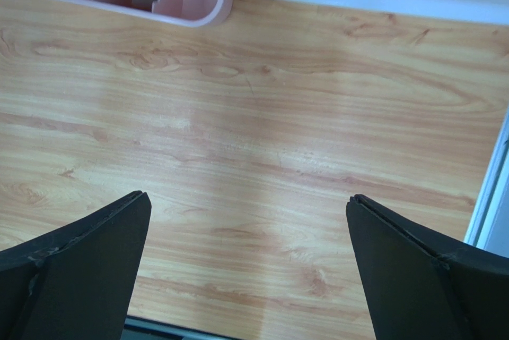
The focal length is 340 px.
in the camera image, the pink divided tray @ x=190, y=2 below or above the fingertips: above
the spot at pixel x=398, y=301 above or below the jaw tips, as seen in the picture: below
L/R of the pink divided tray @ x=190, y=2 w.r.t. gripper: left
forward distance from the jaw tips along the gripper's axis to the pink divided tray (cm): 28.7
